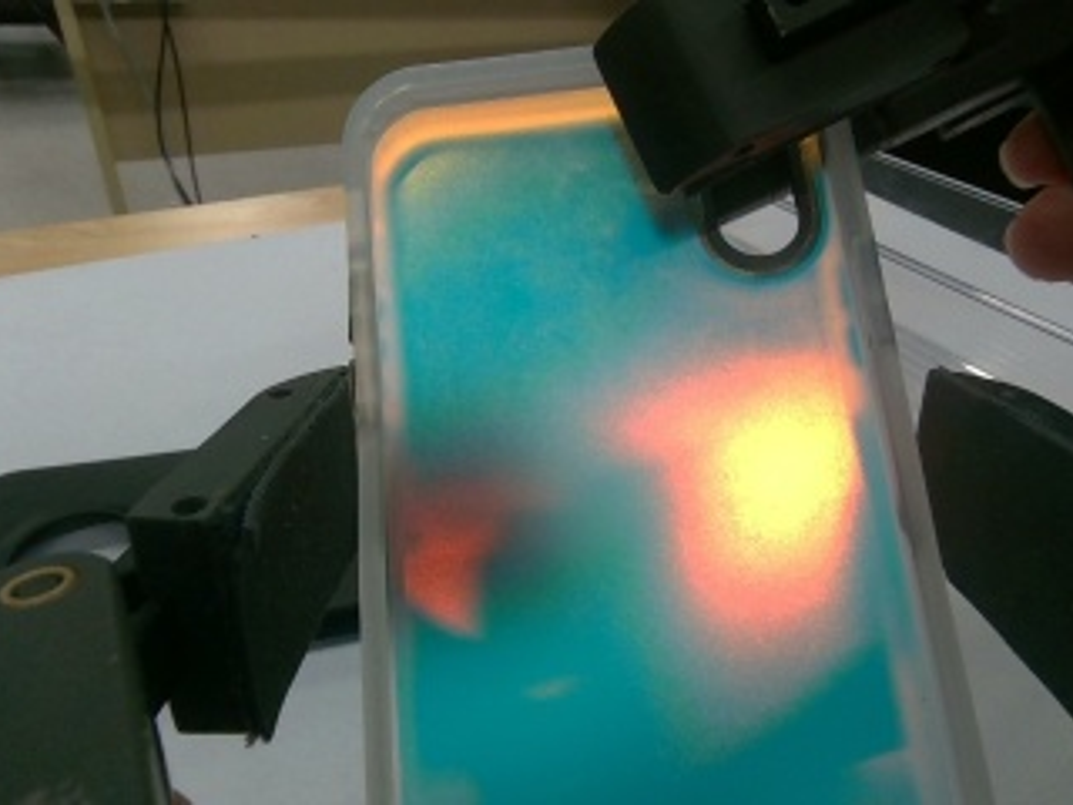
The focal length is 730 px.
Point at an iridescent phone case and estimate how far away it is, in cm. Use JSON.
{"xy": [655, 628], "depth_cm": 8.1}
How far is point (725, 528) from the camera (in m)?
0.083
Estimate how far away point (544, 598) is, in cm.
8.2
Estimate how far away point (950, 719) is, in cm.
7.8
